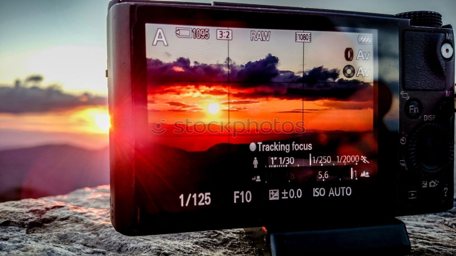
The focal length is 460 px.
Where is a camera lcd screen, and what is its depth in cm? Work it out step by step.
Location: (256, 116)
Endpoints: (148, 129), (376, 103)
Size in pixels = √((376 − 148)² + (129 − 103)²) = 229 px
True size ≈ 6.1 cm
Distance = focal length × true size / size in pixels = 460 × 6.1 / 229 = 12.3 cm
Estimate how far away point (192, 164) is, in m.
0.122
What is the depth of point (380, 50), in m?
0.133
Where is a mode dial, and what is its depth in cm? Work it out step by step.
Location: (422, 18)
Endpoints: (394, 15), (441, 20)
Size in pixels = √((441 − 394)² + (20 − 15)²) = 47 px
True size ≈ 1.4 cm
Distance = focal length × true size / size in pixels = 460 × 1.4 / 47 = 13.7 cm
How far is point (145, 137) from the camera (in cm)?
11.9
